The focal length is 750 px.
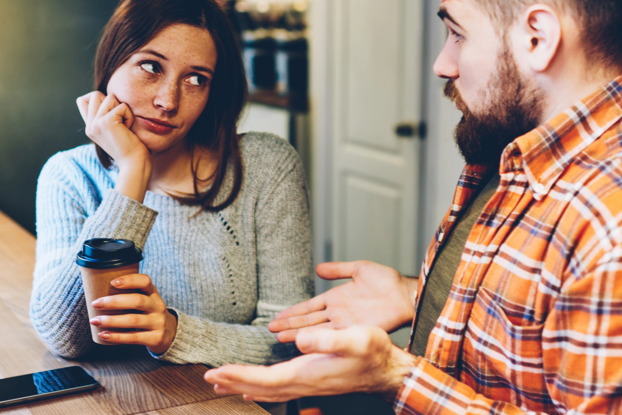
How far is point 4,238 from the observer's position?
2172mm

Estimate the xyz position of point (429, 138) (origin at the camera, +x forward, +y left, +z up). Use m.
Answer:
(3.43, -0.53, 0.31)

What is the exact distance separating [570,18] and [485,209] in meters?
0.29

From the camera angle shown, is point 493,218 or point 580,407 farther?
point 493,218

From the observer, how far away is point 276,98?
461cm

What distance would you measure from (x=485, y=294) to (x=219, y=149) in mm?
766

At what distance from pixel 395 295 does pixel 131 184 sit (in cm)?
54

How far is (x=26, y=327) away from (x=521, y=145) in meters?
1.02

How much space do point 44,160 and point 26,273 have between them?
101 centimetres

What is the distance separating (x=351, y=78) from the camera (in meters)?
3.85

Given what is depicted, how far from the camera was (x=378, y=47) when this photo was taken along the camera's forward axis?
3616 mm

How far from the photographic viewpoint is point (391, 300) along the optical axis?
139 cm

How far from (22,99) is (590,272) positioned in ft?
7.49

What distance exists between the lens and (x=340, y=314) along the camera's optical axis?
4.40ft

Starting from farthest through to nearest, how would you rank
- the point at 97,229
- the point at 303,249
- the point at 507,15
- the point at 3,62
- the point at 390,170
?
the point at 390,170, the point at 3,62, the point at 303,249, the point at 97,229, the point at 507,15

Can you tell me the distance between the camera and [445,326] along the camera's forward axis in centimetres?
110

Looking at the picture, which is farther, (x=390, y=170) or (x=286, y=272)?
(x=390, y=170)

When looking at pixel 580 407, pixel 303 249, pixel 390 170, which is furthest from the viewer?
pixel 390 170

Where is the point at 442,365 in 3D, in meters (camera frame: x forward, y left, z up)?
(1.09, -0.19, -0.23)

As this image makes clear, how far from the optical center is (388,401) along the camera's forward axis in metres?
1.02

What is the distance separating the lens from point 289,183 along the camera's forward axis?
5.34 ft

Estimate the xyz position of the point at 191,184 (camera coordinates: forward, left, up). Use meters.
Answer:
(1.61, 0.26, 0.05)
